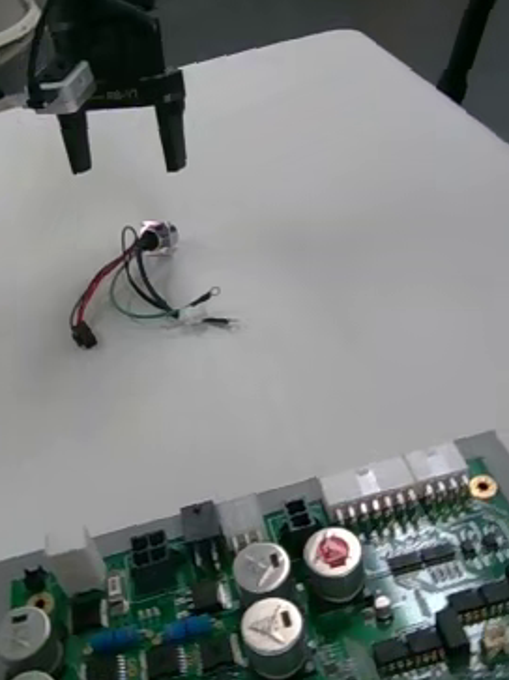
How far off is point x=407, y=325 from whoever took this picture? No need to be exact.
22in
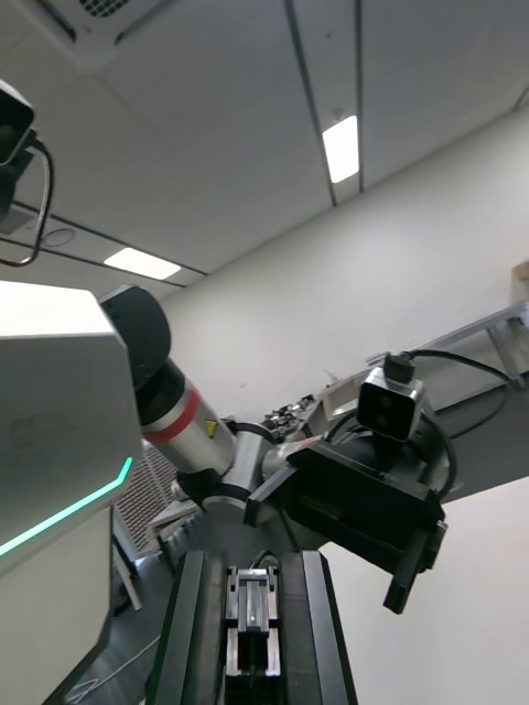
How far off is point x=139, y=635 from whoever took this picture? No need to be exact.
110in
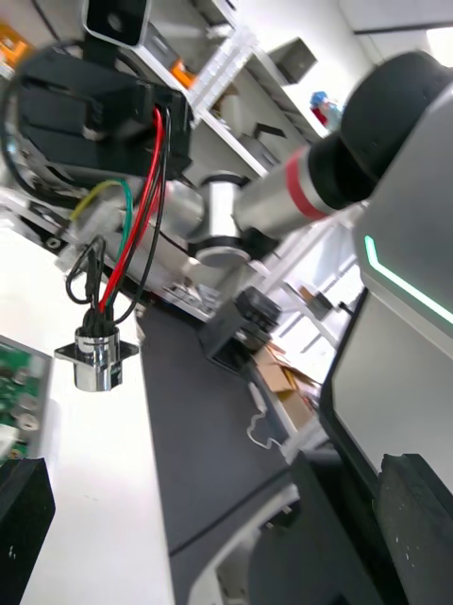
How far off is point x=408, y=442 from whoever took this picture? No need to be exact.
9in
